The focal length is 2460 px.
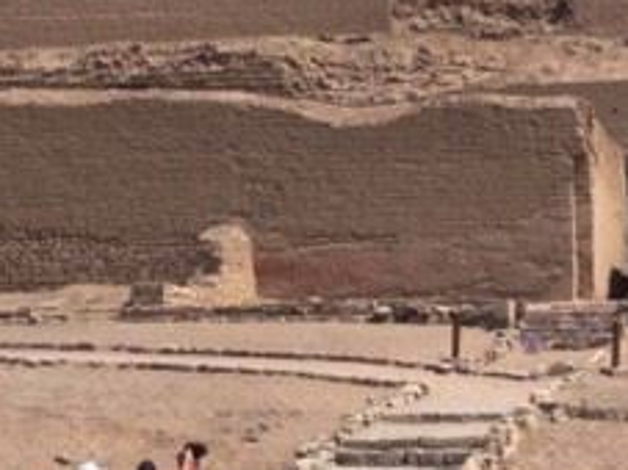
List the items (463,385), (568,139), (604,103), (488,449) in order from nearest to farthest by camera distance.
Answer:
1. (488,449)
2. (463,385)
3. (568,139)
4. (604,103)

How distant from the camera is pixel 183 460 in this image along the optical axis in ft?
43.1

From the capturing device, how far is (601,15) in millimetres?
39673

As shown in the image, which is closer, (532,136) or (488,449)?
(488,449)

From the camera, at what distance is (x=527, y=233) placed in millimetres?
27028

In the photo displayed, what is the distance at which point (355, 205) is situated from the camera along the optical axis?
27.7 m

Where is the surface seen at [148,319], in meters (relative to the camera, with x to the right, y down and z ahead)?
(-1.70, 0.87, 25.48)

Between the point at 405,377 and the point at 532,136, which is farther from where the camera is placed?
the point at 532,136

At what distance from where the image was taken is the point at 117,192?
28403mm

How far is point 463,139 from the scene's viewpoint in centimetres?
2743

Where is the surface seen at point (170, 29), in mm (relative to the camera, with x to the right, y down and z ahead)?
(-2270, -3262, 39035)

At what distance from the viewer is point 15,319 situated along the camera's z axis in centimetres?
2577

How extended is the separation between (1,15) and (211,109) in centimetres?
1173

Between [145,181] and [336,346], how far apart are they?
6.49 meters

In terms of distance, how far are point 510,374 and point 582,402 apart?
196cm

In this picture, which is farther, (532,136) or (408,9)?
(408,9)

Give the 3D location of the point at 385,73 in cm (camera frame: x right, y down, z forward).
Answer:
(103, -231, 3511)

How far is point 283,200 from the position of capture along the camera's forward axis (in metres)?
27.9

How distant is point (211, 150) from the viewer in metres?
28.3

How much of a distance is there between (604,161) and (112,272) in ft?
19.6

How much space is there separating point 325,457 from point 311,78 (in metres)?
16.7

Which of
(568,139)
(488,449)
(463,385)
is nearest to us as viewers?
(488,449)

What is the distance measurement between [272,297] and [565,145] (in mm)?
3722
